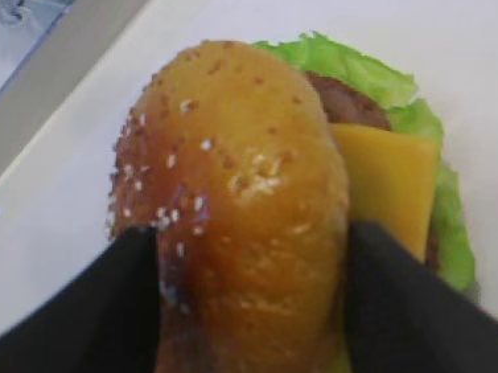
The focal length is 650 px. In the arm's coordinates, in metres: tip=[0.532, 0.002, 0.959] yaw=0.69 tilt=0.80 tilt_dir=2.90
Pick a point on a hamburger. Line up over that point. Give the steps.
Hamburger: at (260, 146)
Spot straight below the gripper: (248, 295)
Gap right in the picture ≈ 0.010 m
Gap up in the picture ≈ 0.024 m
Picture right, in the arm's axes = (cos(yaw), sin(yaw)) = (cos(0.69), sin(0.69)) = (0.771, 0.637)
Picture up, in the arm's axes = (-sin(yaw), cos(yaw)) = (-0.637, 0.771)
Move = gap right * picture right + gap up * picture up = 0.010 * (0.771, 0.637) + 0.024 * (-0.637, 0.771) = (-0.008, 0.025) m
New position = tip + move = (0.532, 0.002) + (-0.008, 0.025) = (0.524, 0.027) m
Length of the move = sqrt((-0.008)^2 + 0.025^2) = 0.026 m
Lined up to begin with (within 0.02 m)? 0.026 >= 0.02, so no
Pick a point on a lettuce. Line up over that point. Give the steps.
Lettuce: at (313, 53)
Spot straight below the gripper: (248, 295)
Gap right in the picture ≈ -0.015 m, after correcting for the viewing angle (in raw pixels, the point is right of the landing spot)
Gap up in the picture ≈ 0.073 m
Picture right, in the arm's axes = (cos(yaw), sin(yaw)) = (cos(0.69), sin(0.69)) = (0.771, 0.637)
Picture up, in the arm's axes = (-sin(yaw), cos(yaw)) = (-0.637, 0.771)
Move = gap right * picture right + gap up * picture up = -0.015 * (0.771, 0.637) + 0.073 * (-0.637, 0.771) = (-0.058, 0.047) m
New position = tip + move = (0.532, 0.002) + (-0.058, 0.047) = (0.474, 0.049) m
Length of the move = sqrt((-0.058)^2 + 0.047^2) = 0.075 m
Lined up to begin with (within 0.02 m)? 0.075 >= 0.02, so no
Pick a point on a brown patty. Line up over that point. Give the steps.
Brown patty: at (345, 106)
Spot straight below the gripper: (248, 295)
Gap right in the picture ≈ 0.002 m
Gap up in the picture ≈ 0.049 m
Picture right, in the arm's axes = (cos(yaw), sin(yaw)) = (cos(0.69), sin(0.69)) = (0.771, 0.637)
Picture up, in the arm's axes = (-sin(yaw), cos(yaw)) = (-0.637, 0.771)
Move = gap right * picture right + gap up * picture up = 0.002 * (0.771, 0.637) + 0.049 * (-0.637, 0.771) = (-0.030, 0.039) m
New position = tip + move = (0.532, 0.002) + (-0.030, 0.039) = (0.502, 0.041) m
Length of the move = sqrt((-0.030)^2 + 0.039^2) = 0.049 m
Lined up to begin with (within 0.02 m)? 0.049 >= 0.02, so no
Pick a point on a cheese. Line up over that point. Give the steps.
Cheese: at (392, 168)
Spot straight below the gripper: (248, 295)
Gap right in the picture ≈ 0.016 m
Gap up in the picture ≈ 0.029 m
Picture right, in the arm's axes = (cos(yaw), sin(yaw)) = (cos(0.69), sin(0.69)) = (0.771, 0.637)
Picture up, in the arm's axes = (-sin(yaw), cos(yaw)) = (-0.637, 0.771)
Move = gap right * picture right + gap up * picture up = 0.016 * (0.771, 0.637) + 0.029 * (-0.637, 0.771) = (-0.006, 0.033) m
New position = tip + move = (0.532, 0.002) + (-0.006, 0.033) = (0.526, 0.035) m
Length of the move = sqrt((-0.006)^2 + 0.033^2) = 0.034 m
Lined up to begin with (within 0.02 m)? 0.034 >= 0.02, so no
